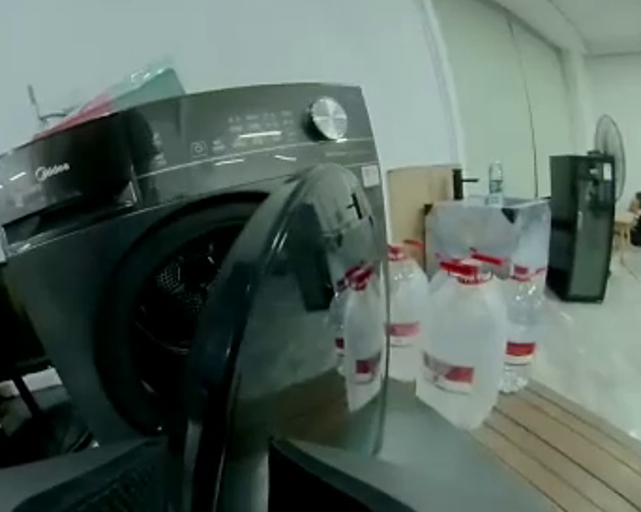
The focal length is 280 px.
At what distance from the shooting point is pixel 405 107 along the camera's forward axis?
4.982ft

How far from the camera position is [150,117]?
0.976 ft

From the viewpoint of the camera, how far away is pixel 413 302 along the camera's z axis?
101.5 centimetres

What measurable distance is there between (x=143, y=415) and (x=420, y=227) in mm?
1575

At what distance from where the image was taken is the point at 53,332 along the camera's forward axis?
25.0 centimetres

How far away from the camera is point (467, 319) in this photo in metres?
0.79

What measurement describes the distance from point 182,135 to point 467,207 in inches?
54.35

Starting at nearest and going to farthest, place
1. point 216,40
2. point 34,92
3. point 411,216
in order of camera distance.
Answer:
point 34,92 < point 216,40 < point 411,216

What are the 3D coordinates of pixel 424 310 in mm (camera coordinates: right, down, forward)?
(343, 167, 945)

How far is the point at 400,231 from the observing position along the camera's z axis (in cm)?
155.6

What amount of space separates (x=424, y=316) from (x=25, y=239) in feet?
3.33

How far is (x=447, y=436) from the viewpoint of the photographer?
749 mm

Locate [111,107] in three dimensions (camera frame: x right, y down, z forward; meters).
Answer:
(-0.252, -0.209, 0.289)

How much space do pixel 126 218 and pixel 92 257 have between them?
6.7 centimetres

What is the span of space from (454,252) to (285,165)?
1.30 m

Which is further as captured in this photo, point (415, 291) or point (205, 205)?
point (415, 291)

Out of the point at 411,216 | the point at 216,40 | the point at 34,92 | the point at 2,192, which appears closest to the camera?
the point at 2,192

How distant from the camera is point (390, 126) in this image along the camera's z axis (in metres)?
1.47

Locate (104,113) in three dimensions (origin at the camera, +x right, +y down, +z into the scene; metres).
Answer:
(-0.263, -0.203, 0.287)

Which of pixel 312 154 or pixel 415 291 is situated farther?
pixel 415 291

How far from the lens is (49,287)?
0.25m

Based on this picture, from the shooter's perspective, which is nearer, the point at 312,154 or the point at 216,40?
the point at 312,154

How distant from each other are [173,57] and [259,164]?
943mm
